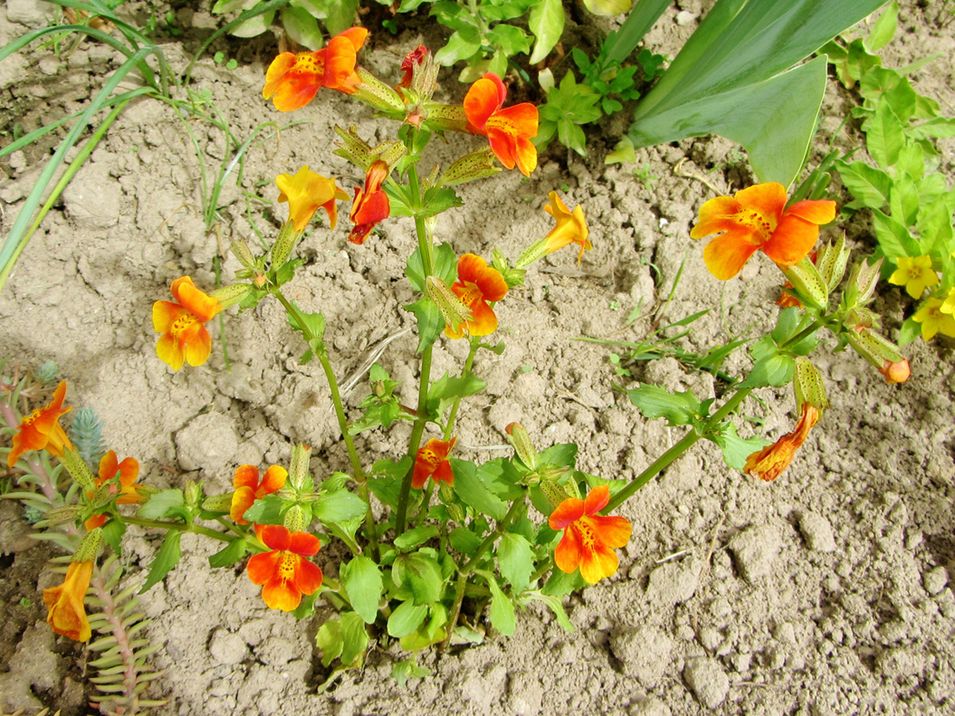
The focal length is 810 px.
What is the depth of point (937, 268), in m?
0.36
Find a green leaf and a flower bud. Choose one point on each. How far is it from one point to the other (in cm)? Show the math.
Green leaf: pixel (665, 403), depth ≈ 23.9 cm
Flower bud: pixel (470, 168), depth ≈ 22.9 cm
Difference across the image ≈ 8.8 cm
Depth difference = 23.9 − 22.9 = 1.0 cm
Distance = √(difference across the image² + depth difference²) = √(8.8² + 1.0²) = 8.9 cm
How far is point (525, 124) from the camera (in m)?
0.21
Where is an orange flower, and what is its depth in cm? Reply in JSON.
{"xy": [758, 227], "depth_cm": 21.7}
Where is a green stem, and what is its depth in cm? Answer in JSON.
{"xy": [179, 527], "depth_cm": 24.3}
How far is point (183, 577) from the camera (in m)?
0.31
